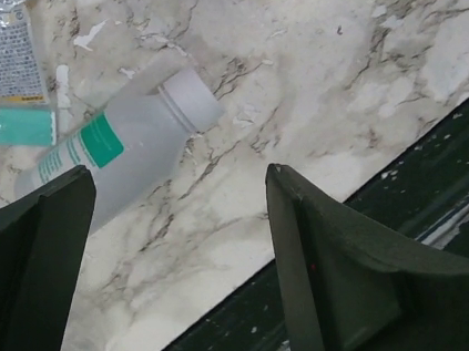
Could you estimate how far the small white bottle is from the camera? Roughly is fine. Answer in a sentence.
That's 0.19 m.
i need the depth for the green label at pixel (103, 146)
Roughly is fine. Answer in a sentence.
It's roughly 0.19 m from the lens.
